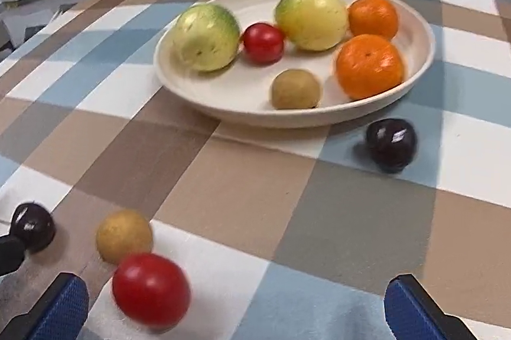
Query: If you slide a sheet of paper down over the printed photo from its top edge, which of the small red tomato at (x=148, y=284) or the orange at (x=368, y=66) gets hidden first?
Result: the orange
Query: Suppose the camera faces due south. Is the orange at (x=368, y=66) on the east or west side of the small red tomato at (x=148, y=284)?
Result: west
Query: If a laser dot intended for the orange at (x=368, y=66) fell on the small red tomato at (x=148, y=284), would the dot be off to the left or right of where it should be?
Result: left
